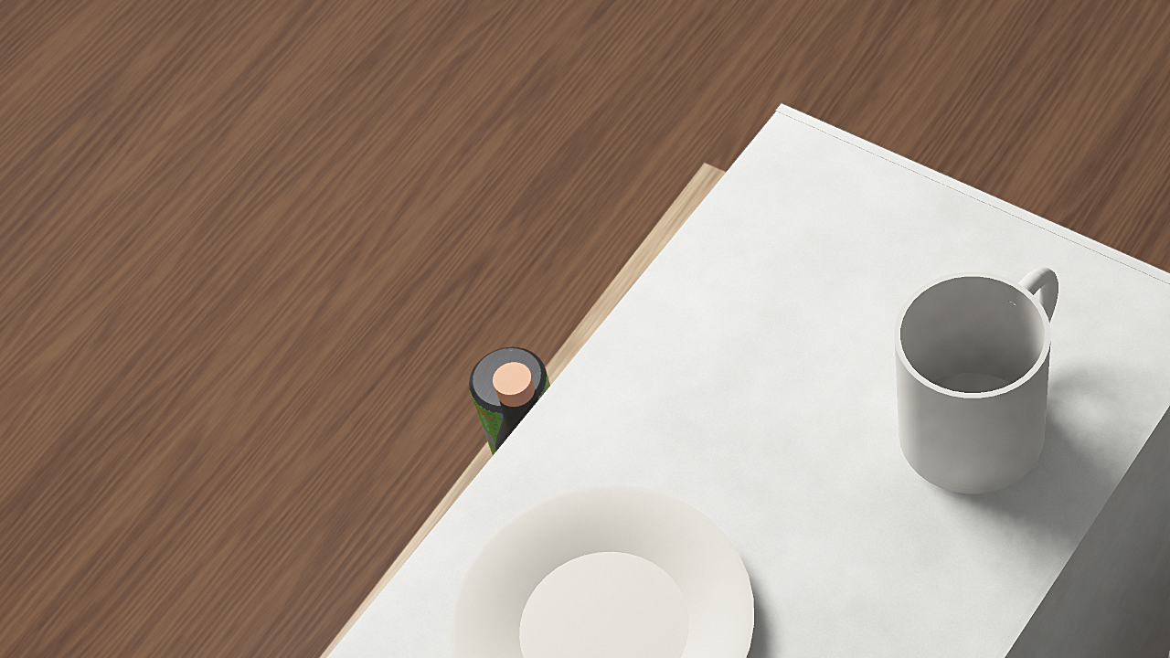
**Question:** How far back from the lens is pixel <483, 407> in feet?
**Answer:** ~5.6 ft

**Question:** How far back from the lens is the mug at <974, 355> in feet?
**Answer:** ~3.7 ft

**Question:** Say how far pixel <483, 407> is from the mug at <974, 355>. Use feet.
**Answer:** ~2.2 ft

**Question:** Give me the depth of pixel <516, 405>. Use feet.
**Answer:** ~5.2 ft

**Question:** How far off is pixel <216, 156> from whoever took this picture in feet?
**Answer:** ~9.9 ft

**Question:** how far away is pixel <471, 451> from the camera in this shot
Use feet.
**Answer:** ~8.7 ft

